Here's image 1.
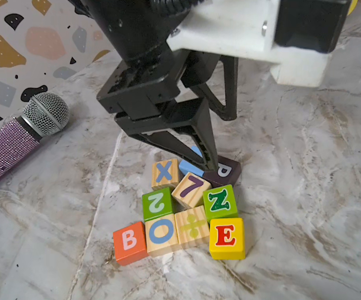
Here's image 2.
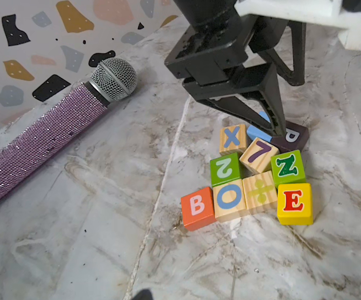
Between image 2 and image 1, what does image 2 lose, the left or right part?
right
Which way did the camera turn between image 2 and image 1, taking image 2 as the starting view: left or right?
right
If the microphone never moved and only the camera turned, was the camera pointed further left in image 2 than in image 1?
yes
